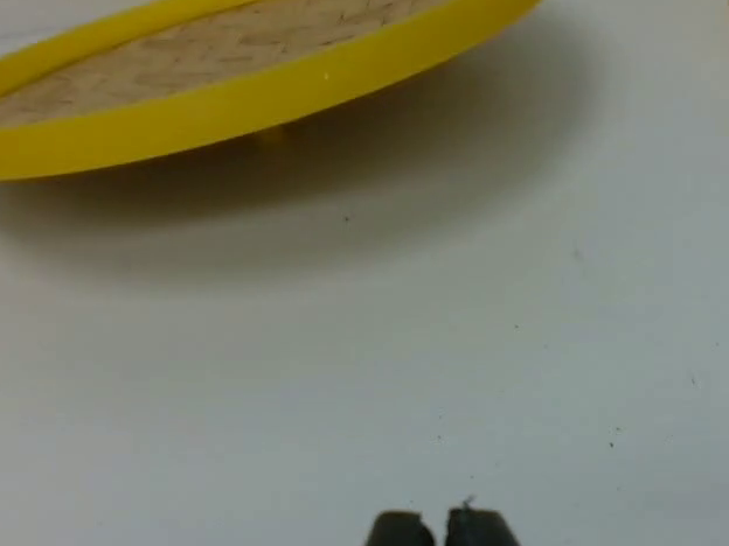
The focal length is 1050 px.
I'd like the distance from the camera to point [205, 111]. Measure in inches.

approximately 12.4 inches

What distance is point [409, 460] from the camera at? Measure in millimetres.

approximately 303 millimetres

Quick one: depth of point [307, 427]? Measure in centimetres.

approximately 32.0 centimetres

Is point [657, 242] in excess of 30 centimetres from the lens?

yes

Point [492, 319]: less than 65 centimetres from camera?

yes

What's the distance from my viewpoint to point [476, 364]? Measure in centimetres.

approximately 33.0 centimetres

